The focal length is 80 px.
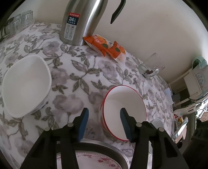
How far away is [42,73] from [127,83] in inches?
9.79

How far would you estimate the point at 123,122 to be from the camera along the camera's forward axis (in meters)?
0.096

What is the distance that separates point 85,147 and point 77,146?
1.5 cm

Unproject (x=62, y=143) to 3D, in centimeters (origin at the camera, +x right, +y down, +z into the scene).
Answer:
(-3.3, 4.4, 4.7)

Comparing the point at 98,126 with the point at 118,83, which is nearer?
the point at 98,126

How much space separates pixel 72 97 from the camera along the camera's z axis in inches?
6.66

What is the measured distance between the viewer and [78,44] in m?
0.235

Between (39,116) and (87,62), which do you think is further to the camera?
(87,62)

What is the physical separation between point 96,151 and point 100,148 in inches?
0.43

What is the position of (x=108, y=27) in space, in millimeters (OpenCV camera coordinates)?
(24, -302, 299)

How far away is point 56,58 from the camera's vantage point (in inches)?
7.36

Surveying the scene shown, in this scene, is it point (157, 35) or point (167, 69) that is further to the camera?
point (167, 69)

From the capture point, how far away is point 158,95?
0.352 metres

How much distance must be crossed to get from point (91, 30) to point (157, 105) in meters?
0.415

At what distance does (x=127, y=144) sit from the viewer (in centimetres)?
17.5

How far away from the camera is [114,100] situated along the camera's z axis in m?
0.213

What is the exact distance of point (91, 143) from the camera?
0.117 metres

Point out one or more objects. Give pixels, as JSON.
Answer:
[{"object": "plate", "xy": [90, 161]}]
